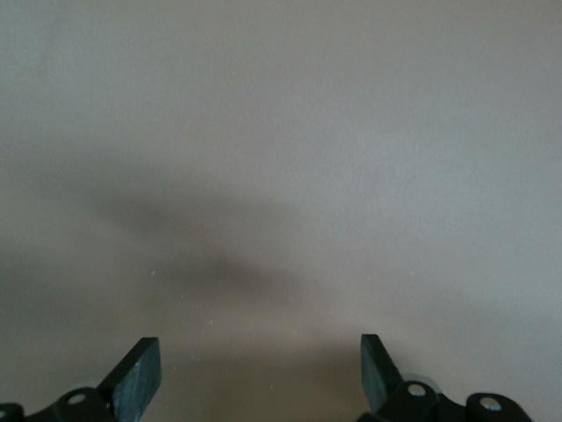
[request] Is point (97, 378) at less than 5 in from the camera?
A: No B: Yes
[reply] A: No
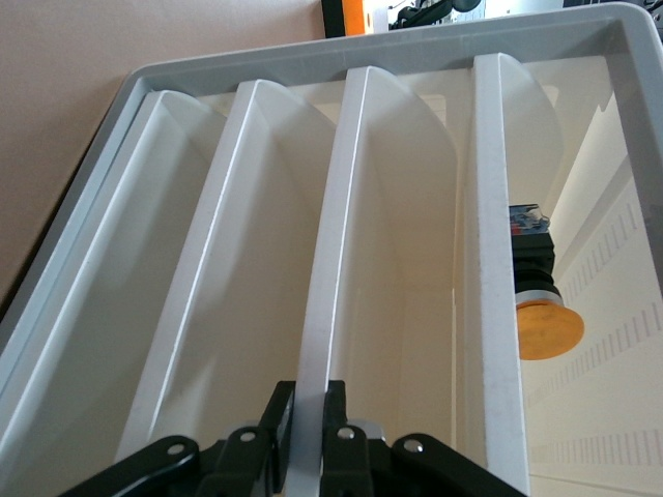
[request] Is point (303, 377) at less than 10 in from the camera?
A: No B: Yes
[reply] B: Yes
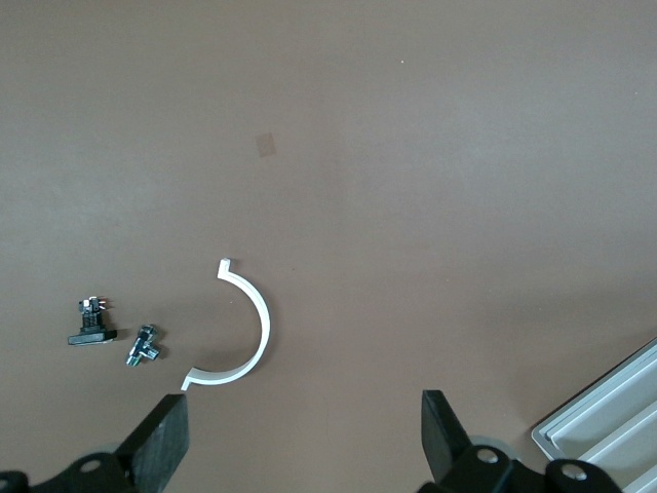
[request] Is point (170, 261) at less than 49 in from the camera?
A: Yes B: No
[reply] A: Yes
